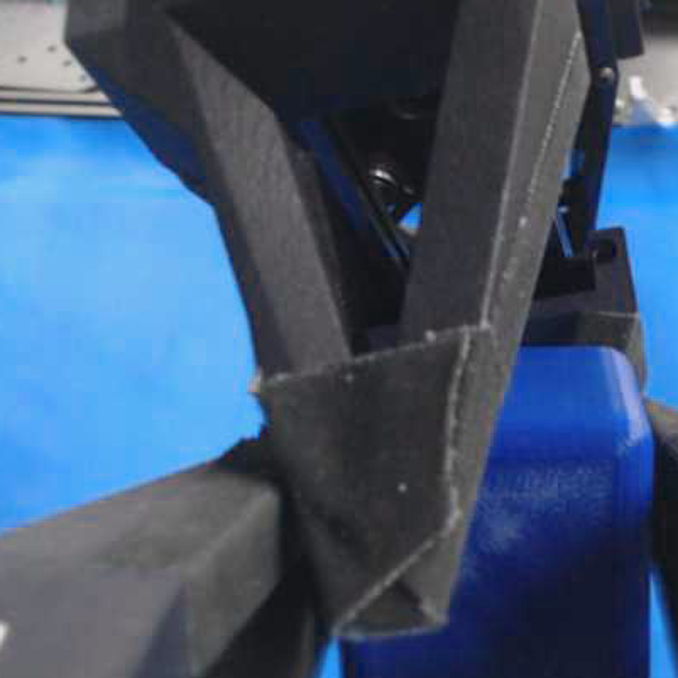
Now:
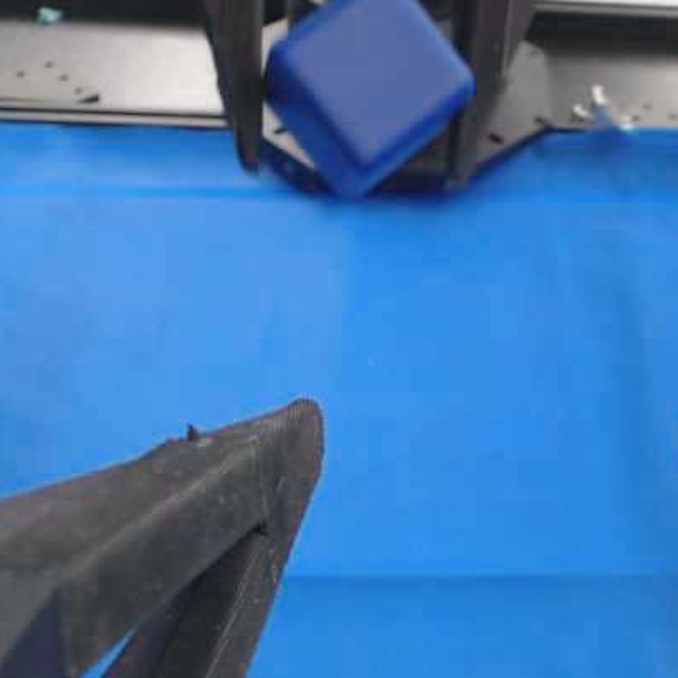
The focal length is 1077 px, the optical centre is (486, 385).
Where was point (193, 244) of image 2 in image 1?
[202, 249]
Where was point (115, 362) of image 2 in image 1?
[119, 382]
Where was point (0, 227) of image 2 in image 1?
out of view
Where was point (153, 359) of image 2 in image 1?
[158, 378]
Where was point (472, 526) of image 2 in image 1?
hidden
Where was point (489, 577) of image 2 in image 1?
hidden
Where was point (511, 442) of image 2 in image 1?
hidden
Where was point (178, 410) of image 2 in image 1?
[185, 436]
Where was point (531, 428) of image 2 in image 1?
hidden
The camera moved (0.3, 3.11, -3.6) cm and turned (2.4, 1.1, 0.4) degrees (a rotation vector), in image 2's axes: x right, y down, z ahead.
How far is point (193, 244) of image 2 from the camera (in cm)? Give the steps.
Match in image 1: (202, 249)
Lens distortion: small
Corrected for the turn = (202, 249) rotated by (-2.4, -1.1, -0.4) degrees = (180, 296)
Parallax in y = 296 - 244 = 52 px
Pixels from centre = 296 - 385 = -89 px
Depth = (focal length * move down - pixels from centre * move ahead) / parallax = (1077 * 3.11 - (-89) * (-3.6)) / 52 = (3349.47 - 320.4) / 52 = 3029.07 / 52 = 58.3 cm
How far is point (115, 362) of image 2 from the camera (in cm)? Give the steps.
Match in image 1: (119, 382)
Lens distortion: small
Corrected for the turn = (119, 382) rotated by (-2.4, -1.1, -0.4) degrees = (96, 430)
Parallax in y = 430 - 362 = 68 px
Pixels from centre = 430 - 385 = 45 px
Depth = (focal length * move down - pixels from centre * move ahead) / parallax = (1077 * 3.11 - 45 * (-3.6)) / 68 = (3349.47 - (-162)) / 68 = 3511.47 / 68 = 51.6 cm
